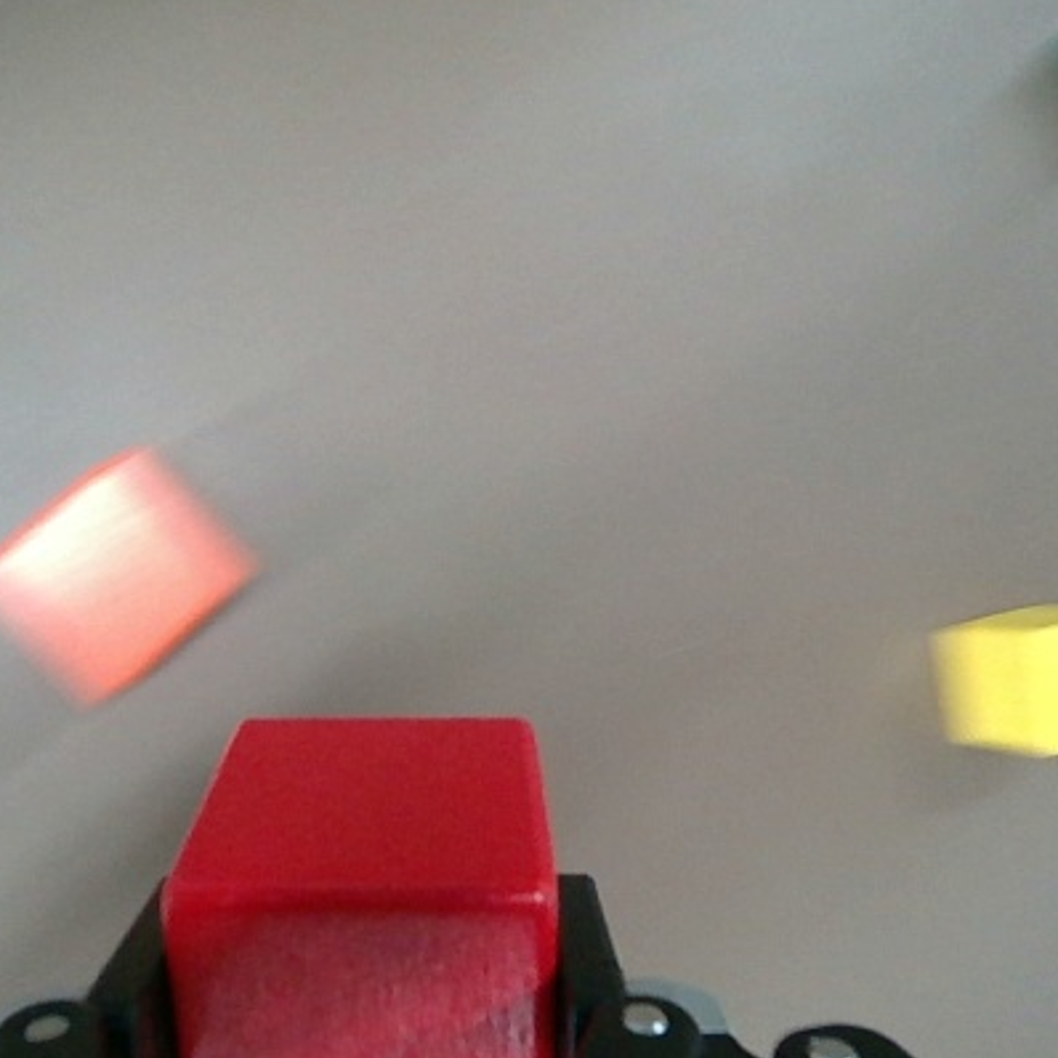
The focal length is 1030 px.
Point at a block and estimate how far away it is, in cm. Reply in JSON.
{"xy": [360, 894], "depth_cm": 12.7}
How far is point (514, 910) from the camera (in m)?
0.126
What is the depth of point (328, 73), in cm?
36.5
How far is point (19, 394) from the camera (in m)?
0.328
